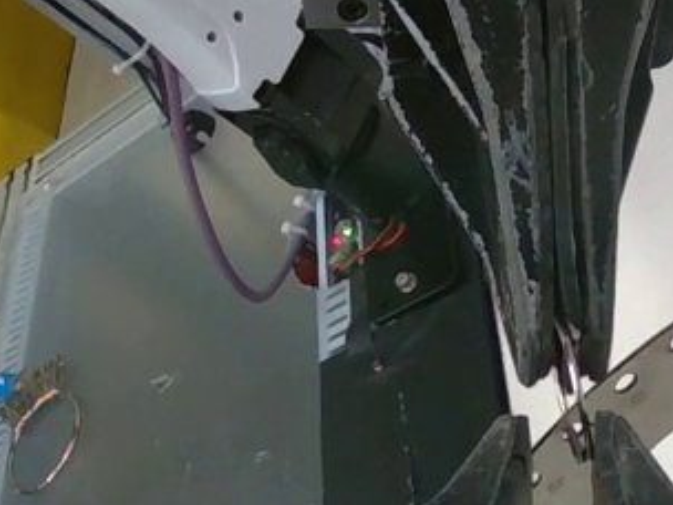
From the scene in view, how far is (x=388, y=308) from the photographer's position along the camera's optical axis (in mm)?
613

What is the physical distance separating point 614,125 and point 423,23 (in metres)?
0.049

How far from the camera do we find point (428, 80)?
0.627 ft

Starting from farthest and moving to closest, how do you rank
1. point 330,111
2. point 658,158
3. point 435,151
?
point 330,111, point 658,158, point 435,151

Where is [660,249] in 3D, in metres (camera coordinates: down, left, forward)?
(-0.003, -0.174, 0.497)

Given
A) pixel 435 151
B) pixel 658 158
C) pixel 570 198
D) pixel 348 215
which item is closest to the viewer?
pixel 570 198

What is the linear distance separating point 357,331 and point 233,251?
0.585 ft

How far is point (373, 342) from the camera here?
2.018ft

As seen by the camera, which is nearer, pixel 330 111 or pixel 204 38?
pixel 204 38

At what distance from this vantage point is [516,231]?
0.143m

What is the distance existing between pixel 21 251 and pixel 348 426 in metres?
0.529

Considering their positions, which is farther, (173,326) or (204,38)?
(173,326)

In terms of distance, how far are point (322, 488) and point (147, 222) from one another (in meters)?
0.370

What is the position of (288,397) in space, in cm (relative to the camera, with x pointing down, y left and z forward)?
(9.6, 2.8, 64.8)

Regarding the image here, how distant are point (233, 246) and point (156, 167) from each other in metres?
0.182

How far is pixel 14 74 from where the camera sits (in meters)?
3.025

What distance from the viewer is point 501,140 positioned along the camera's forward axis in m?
0.144

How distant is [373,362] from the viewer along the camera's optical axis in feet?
1.991

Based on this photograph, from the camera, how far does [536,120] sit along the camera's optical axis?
14.3 cm

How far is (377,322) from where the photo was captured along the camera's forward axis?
2.030ft

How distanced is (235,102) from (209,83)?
0.021 metres

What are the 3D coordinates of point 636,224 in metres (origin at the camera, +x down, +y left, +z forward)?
(-0.017, -0.166, 0.516)
